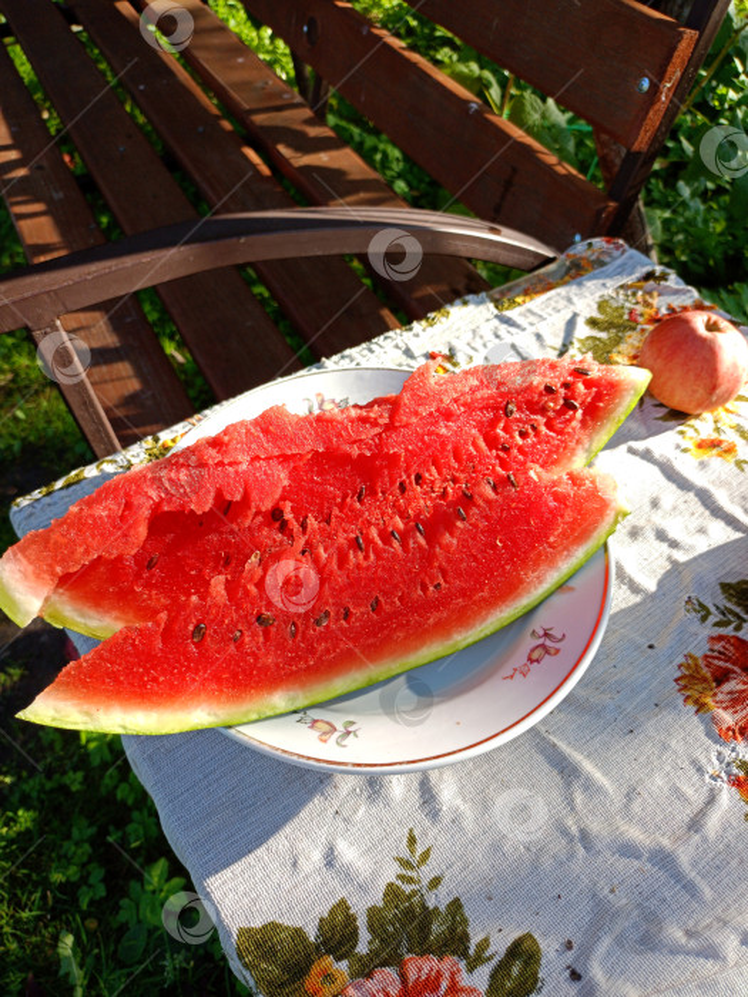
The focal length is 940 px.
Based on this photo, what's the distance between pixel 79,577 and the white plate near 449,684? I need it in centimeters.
21 centimeters
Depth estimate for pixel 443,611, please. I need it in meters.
0.51 meters
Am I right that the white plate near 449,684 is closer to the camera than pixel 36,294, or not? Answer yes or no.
Yes
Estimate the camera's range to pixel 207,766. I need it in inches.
20 inches
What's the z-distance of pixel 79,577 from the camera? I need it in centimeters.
52 centimeters
